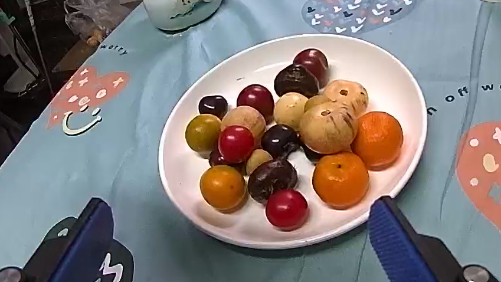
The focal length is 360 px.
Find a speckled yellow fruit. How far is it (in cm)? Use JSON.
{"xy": [351, 90], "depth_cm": 32.6}
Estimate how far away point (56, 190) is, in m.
0.396
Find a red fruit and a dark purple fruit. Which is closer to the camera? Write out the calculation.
Red fruit: pixel (236, 141), depth ≈ 30.4 cm
Dark purple fruit: pixel (295, 77), depth ≈ 35.0 cm
Depths: 30.4 < 35.0
Closer: red fruit
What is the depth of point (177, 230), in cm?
31.3
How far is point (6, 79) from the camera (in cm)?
225.7
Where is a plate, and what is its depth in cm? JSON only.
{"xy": [393, 90], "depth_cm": 33.0}
